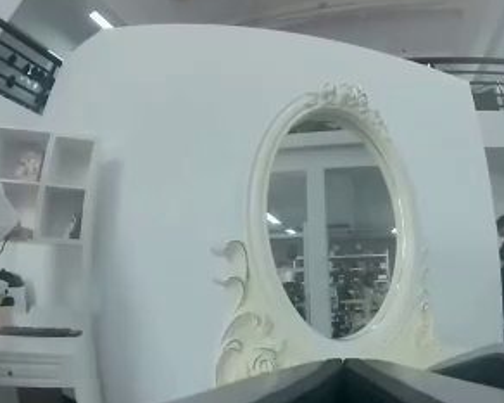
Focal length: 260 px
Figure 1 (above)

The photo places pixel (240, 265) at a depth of 46 cm.
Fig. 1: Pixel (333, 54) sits 135 cm from the camera.
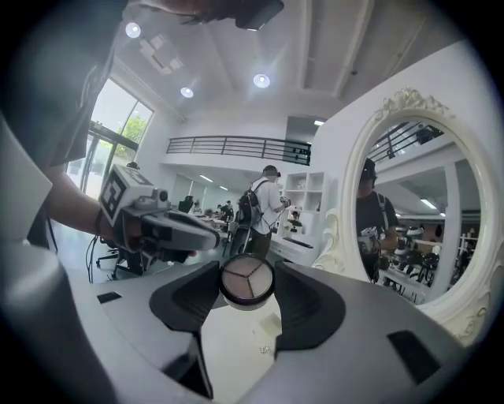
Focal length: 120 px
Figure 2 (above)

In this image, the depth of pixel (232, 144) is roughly 398 cm.
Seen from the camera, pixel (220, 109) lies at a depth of 404 cm.
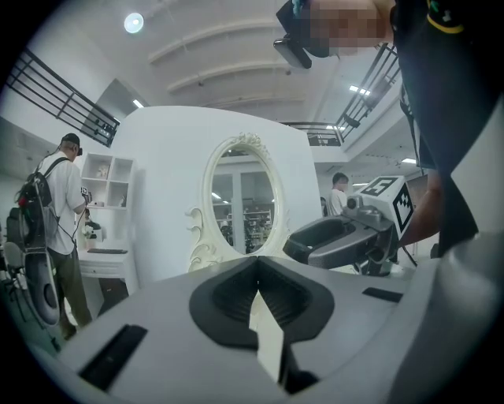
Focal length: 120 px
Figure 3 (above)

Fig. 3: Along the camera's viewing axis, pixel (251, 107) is 451 cm out.
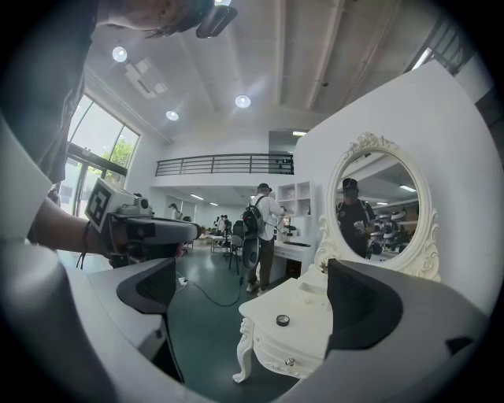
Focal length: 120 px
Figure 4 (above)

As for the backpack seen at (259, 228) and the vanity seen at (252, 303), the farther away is the backpack.
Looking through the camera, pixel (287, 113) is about 419 cm away.
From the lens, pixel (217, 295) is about 147 cm away.
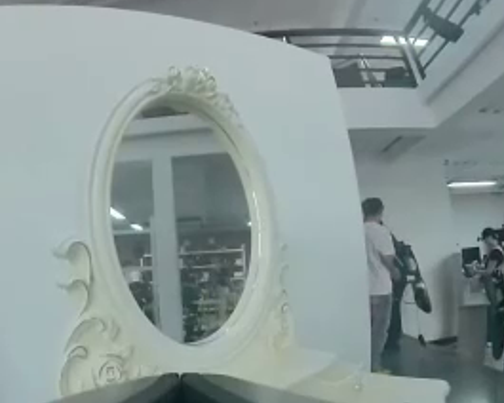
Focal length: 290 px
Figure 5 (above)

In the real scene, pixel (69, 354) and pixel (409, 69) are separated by 438 cm, point to point.
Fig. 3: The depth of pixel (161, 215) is 121 cm.
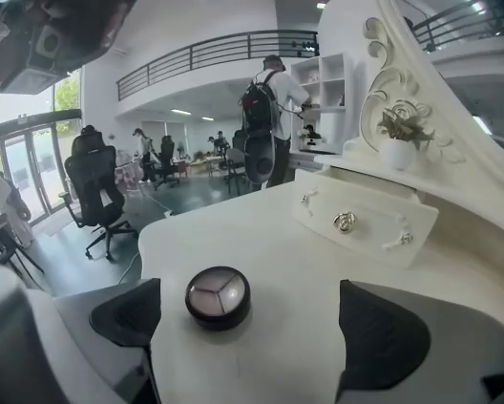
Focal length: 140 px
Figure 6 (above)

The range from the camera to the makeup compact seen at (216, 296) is 9 cm.
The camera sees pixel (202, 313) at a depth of 8 cm.
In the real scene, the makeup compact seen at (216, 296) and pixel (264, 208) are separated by 18 cm, point to point.
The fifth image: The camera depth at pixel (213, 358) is 57 cm.
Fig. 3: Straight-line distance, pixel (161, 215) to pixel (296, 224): 149 cm.
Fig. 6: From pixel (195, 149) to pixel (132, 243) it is 411 cm.
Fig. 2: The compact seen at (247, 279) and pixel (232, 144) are 448 cm apart.
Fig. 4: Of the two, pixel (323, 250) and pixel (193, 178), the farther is pixel (193, 178).
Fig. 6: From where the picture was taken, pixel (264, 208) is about 26 cm away.
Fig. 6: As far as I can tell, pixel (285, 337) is 8 cm from the camera.
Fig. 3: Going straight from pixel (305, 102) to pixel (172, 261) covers 665 cm.
